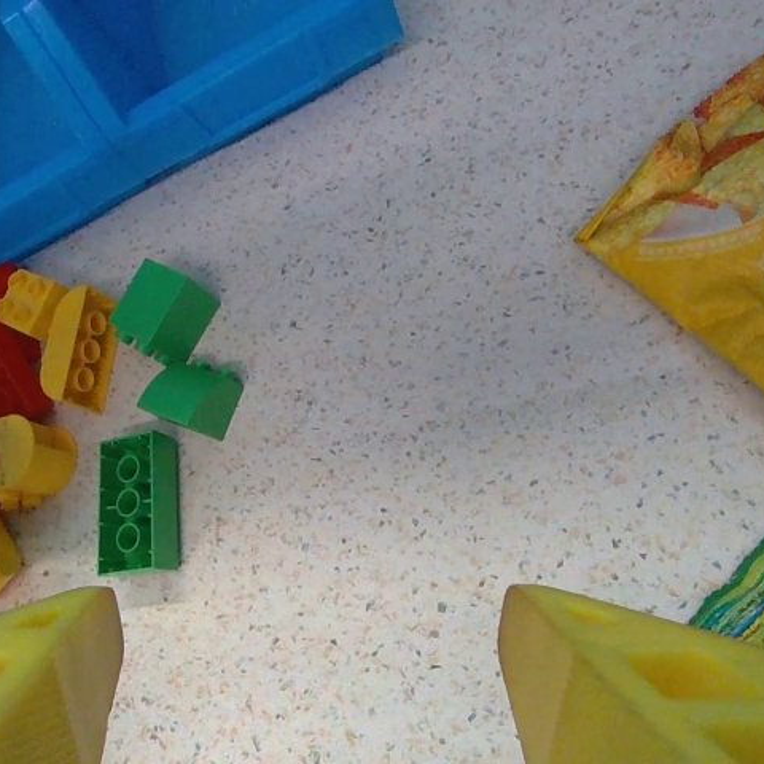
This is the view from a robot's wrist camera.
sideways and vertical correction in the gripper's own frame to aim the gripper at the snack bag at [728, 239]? right by 14.6 centimetres, then up by 2.4 centimetres
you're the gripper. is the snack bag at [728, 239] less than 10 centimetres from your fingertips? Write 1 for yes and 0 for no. 0
